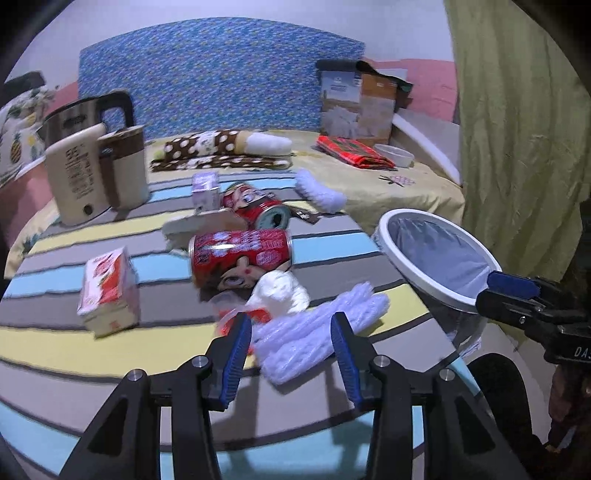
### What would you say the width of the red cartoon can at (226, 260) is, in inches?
~1.9 in.

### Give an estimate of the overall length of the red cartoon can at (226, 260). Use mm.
~83 mm.

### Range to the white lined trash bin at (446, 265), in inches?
~15.0 in.

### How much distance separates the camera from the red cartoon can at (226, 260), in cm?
~17.4 cm.

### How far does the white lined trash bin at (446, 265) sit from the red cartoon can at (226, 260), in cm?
~41.3 cm.

